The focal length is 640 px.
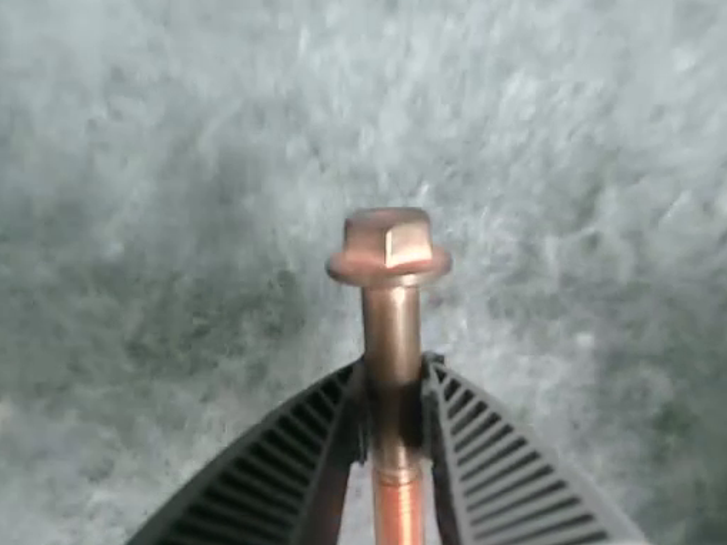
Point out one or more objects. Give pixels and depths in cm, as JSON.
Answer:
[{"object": "copper bolt", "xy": [392, 310], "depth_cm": 10.9}]

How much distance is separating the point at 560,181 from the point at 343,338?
73mm

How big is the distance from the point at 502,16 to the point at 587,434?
0.117 meters

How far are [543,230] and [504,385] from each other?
43 millimetres

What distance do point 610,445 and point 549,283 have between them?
0.046m

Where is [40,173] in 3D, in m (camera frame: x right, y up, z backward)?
(-0.080, 0.025, -0.166)

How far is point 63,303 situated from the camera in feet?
0.532

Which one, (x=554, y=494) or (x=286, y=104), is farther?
(x=286, y=104)

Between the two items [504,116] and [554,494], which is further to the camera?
[504,116]

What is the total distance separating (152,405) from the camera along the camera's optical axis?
6.30 inches

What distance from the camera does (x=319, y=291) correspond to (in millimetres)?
166

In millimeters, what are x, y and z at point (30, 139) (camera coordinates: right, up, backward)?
(-83, 33, -167)

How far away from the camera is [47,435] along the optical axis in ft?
0.518

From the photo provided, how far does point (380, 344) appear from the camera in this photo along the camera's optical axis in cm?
11.3

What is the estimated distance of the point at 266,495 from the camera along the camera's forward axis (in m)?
0.093

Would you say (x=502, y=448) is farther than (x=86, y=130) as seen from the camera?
No

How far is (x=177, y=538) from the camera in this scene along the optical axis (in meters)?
0.083

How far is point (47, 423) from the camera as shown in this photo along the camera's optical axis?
15.8 cm
